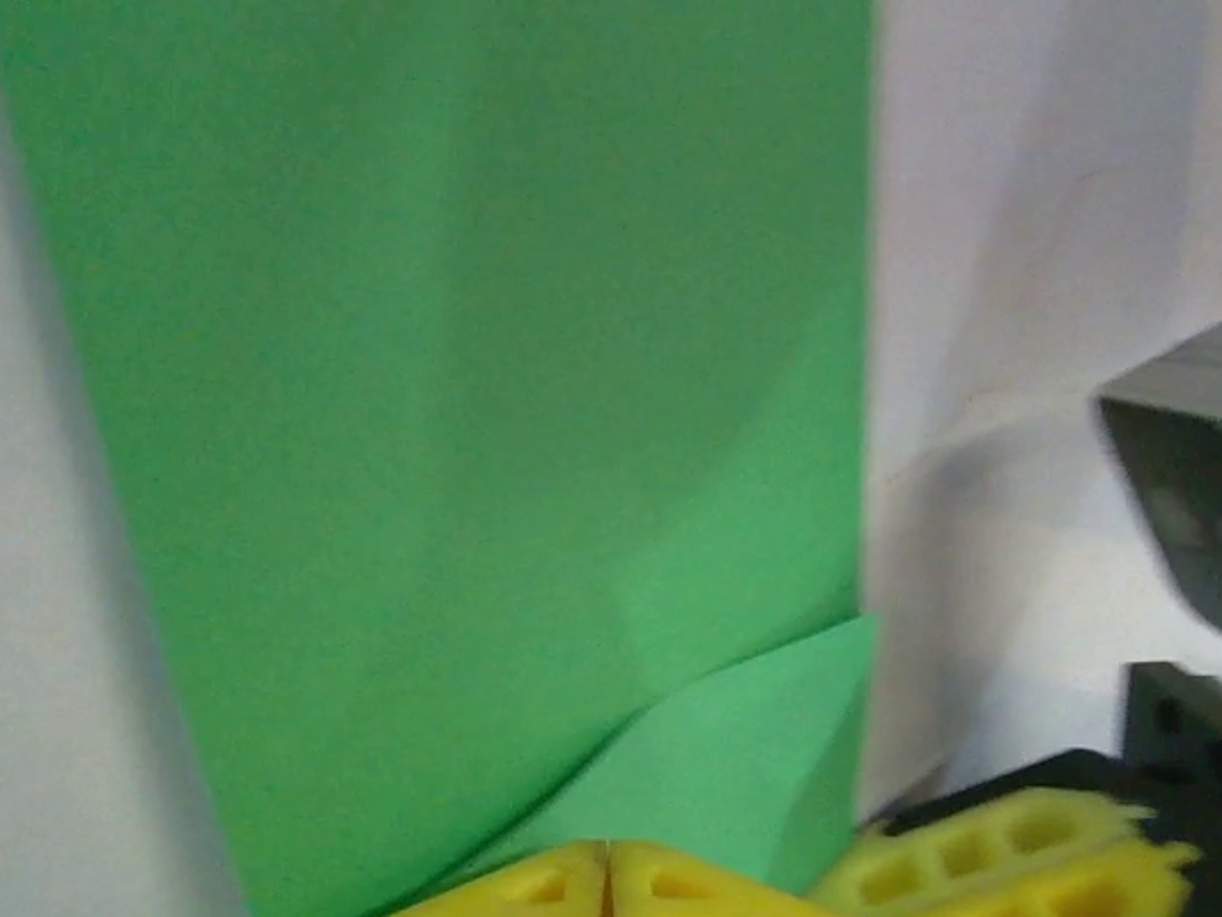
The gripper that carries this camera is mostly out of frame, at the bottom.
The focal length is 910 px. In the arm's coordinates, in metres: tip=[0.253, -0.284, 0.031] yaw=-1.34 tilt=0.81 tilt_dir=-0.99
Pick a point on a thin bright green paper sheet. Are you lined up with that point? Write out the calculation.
Thin bright green paper sheet: pixel (462, 299)
Going straight down, the gripper lands at: (528, 841)
Offset right in the picture ≈ -0.005 m
Offset up in the picture ≈ 0.060 m
Picture right, in the arm's axes = (cos(yaw), sin(yaw)) = (cos(-1.34), sin(-1.34)) = (0.229, -0.973)
Picture up, in the arm's axes = (-sin(yaw), cos(yaw)) = (0.973, 0.229)
Move = offset right × picture right + offset up × picture up = -0.005 × (0.229, -0.973) + 0.060 × (0.973, 0.229) = (0.057, 0.019) m
New position = tip + move = (0.253, -0.284) + (0.057, 0.019) = (0.310, -0.265) m
Distance to move = √(0.057² + 0.019²) = 0.060 m
Lined up (within 0.02 m)? 0.060 ≥ 0.02, so no
